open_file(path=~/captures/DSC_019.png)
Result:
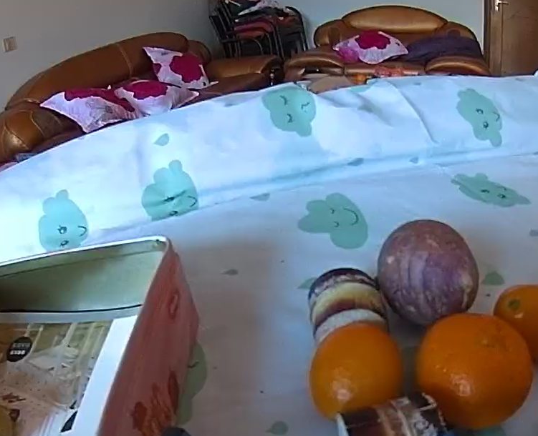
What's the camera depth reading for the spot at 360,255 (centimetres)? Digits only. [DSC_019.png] 25.2
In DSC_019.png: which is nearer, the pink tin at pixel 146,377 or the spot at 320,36 pink tin at pixel 146,377
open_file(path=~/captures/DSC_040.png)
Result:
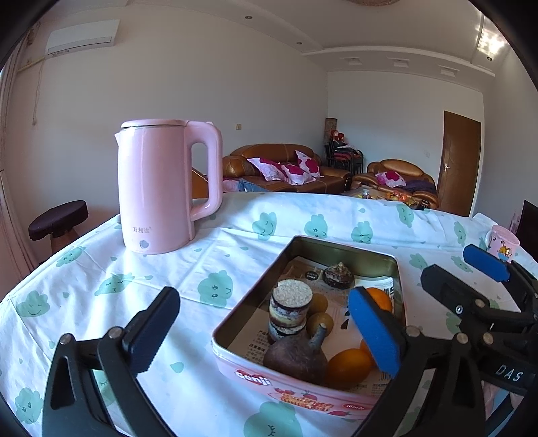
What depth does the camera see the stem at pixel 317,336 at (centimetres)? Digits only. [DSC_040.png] 12.9
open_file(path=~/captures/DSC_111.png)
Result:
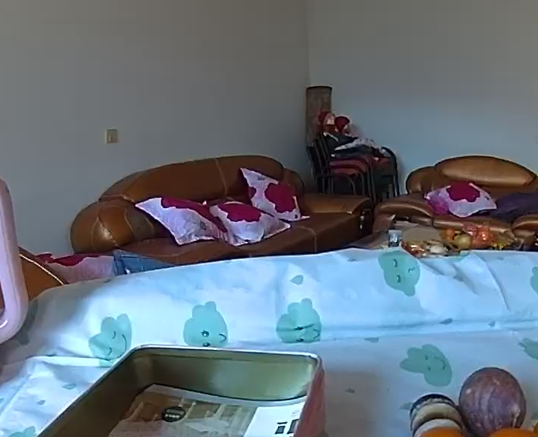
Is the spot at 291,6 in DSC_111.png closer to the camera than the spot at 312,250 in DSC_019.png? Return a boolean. false
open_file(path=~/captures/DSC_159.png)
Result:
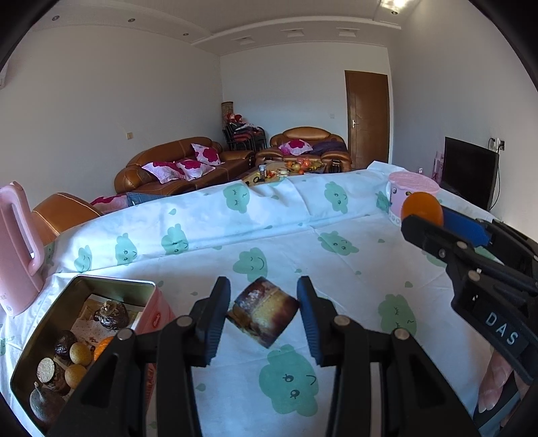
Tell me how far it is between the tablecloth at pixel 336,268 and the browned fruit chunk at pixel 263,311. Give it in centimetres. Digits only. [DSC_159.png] 16.9
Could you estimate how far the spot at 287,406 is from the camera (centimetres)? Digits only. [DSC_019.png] 16.4
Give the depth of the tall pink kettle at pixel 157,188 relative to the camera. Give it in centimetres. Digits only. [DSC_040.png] 28.1
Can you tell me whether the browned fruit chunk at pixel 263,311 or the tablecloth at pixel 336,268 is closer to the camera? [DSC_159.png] browned fruit chunk
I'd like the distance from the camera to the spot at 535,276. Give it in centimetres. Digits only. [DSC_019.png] 21.1
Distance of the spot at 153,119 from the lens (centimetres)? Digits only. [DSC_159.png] 227.5
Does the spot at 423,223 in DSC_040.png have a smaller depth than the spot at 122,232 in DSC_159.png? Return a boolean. false
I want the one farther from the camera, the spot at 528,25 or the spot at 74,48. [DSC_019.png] spot at 528,25
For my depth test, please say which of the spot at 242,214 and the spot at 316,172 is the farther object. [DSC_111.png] spot at 316,172
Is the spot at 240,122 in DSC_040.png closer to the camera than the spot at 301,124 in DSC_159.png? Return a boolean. true
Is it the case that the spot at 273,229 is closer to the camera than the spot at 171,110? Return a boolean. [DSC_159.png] true
